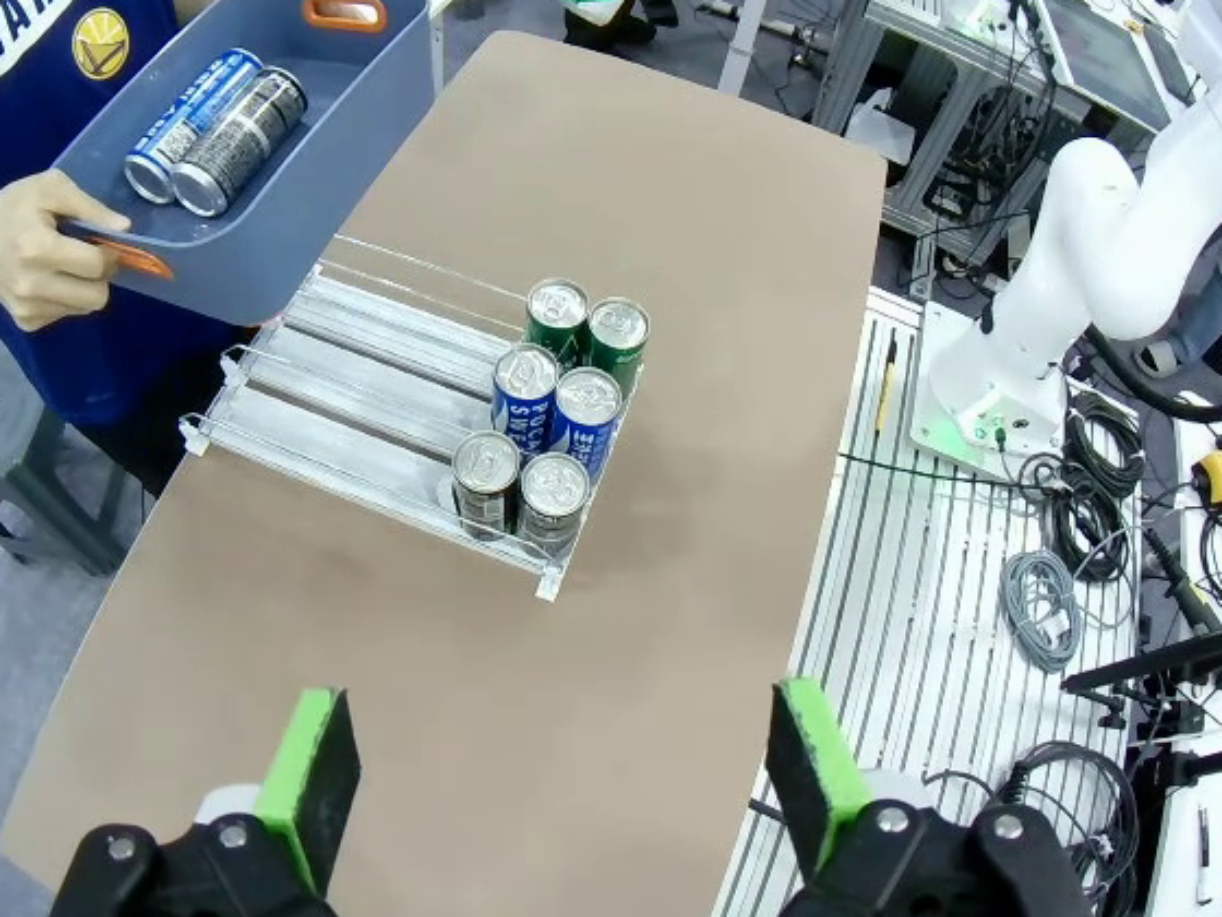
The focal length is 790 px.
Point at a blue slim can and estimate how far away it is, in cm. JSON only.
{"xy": [588, 394], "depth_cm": 60.4}
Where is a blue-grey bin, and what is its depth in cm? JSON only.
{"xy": [234, 267], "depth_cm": 44.8}
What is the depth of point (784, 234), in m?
0.899
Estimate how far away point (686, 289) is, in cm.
84.3
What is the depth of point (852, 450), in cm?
93.0
